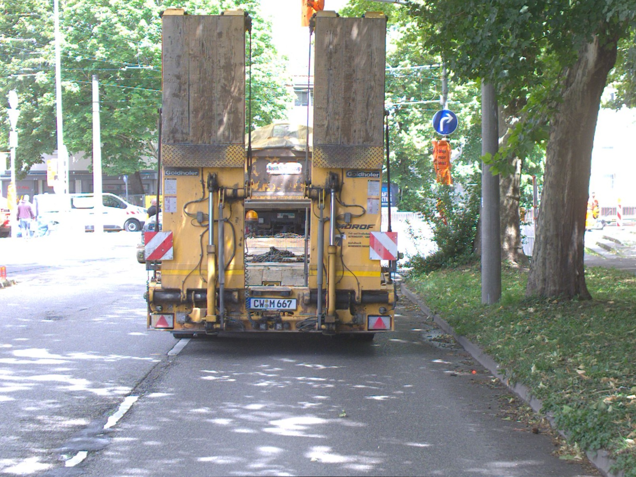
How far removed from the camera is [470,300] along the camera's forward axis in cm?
1900

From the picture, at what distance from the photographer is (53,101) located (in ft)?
211

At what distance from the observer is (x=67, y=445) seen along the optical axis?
8796mm

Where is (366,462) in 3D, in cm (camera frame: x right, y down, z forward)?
(30, 137, 841)

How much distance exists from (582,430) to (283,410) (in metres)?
2.58

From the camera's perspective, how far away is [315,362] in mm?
13680

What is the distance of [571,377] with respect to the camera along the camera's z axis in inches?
408

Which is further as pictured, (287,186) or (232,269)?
(287,186)

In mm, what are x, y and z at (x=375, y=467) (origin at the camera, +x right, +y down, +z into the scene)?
(348, 1367, 8192)

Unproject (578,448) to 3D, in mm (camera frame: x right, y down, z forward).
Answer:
(1668, 1334, 8736)

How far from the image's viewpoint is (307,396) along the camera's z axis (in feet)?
36.9

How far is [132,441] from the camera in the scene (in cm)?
900

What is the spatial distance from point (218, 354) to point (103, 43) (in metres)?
59.9

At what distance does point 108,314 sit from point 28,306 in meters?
2.09

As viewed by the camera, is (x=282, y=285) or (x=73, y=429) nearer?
(x=73, y=429)

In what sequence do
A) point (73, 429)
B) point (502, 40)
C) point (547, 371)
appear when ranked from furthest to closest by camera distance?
point (502, 40) → point (547, 371) → point (73, 429)

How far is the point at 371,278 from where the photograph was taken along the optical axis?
1343 cm

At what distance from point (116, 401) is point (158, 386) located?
0.93 m

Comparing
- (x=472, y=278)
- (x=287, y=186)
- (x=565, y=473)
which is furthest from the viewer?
(x=287, y=186)

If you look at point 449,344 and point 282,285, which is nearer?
point 282,285

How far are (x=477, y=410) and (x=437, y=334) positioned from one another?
6.16 m

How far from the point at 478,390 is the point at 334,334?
2061mm

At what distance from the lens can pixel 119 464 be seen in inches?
323
